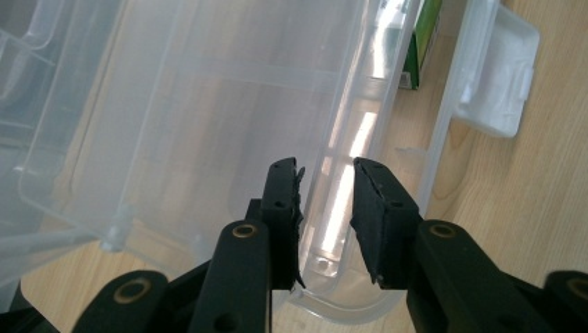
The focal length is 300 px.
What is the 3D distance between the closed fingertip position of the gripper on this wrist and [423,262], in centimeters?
5.2

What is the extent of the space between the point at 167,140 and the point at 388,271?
0.764ft

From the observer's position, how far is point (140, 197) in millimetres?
262

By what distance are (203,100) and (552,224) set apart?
0.279 meters

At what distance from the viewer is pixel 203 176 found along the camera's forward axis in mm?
253

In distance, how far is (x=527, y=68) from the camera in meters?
0.175

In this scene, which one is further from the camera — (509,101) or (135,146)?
(135,146)

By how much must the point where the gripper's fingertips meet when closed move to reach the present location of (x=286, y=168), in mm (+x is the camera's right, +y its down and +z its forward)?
(-13, -6, -6)

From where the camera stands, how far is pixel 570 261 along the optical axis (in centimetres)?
19.8

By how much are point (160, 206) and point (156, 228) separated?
19 mm

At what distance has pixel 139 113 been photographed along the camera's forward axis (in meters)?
0.268

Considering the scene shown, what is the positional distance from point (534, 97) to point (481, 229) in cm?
10.5

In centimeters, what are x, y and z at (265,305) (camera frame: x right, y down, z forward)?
(-0.5, 2.4, 5.0)

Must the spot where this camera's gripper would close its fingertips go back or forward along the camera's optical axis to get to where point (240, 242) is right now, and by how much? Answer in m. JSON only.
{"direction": "back", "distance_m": 0.045}

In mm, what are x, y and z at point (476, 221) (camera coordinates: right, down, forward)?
(137, 42, 223)

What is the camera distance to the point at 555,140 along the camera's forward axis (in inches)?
8.35

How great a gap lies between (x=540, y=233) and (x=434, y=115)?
0.111 meters

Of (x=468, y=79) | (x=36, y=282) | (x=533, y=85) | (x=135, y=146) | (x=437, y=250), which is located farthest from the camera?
(x=36, y=282)

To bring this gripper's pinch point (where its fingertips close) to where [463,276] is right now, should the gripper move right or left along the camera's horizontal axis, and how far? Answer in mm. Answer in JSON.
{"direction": "right", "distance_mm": 21}

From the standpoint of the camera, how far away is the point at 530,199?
21.2 centimetres

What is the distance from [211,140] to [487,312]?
0.768ft

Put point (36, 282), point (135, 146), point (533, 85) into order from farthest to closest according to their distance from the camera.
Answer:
1. point (36, 282)
2. point (135, 146)
3. point (533, 85)

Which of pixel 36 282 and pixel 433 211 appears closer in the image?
pixel 433 211

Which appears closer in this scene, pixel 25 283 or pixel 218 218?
pixel 218 218

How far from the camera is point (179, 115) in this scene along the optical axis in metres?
0.262

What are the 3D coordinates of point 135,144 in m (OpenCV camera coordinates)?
(-0.141, -0.018, 0.267)

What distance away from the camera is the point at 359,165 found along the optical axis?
4.36 inches
